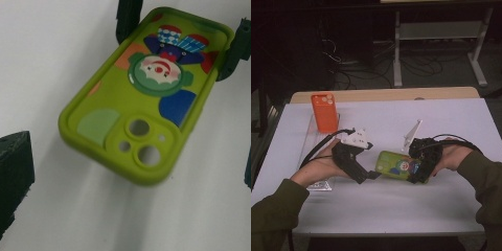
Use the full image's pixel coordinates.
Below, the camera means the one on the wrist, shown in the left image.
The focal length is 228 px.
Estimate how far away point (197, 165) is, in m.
0.198
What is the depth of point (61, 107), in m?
0.231
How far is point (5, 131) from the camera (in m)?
0.218
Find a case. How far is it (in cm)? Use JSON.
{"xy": [143, 105], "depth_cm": 14.4}
